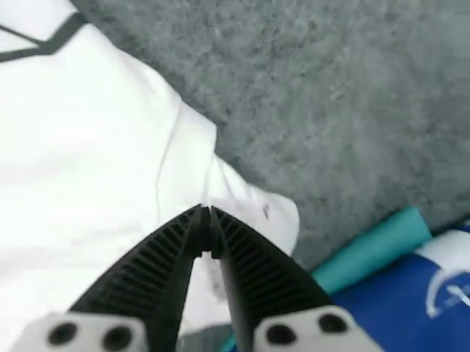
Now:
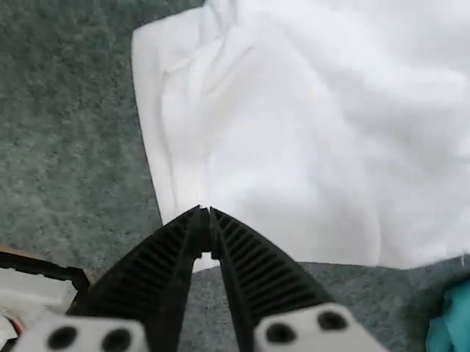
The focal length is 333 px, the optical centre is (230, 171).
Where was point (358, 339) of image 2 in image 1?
on the gripper
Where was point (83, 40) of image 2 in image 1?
out of view
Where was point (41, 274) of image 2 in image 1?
out of view
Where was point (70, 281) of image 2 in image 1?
out of view
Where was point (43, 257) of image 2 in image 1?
out of view
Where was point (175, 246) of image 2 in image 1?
on the gripper
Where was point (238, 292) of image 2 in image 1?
on the gripper
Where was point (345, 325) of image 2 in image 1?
on the gripper
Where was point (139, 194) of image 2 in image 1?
out of view
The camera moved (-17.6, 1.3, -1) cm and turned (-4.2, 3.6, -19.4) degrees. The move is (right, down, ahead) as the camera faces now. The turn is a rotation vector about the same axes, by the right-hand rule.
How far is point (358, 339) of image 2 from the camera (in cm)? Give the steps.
Match in image 1: it moves with the camera, so can't triangulate
Depth ≈ 7.2 cm
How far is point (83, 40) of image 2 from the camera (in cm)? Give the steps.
Match in image 1: out of view, so can't triangulate
Depth ≈ 14.0 cm
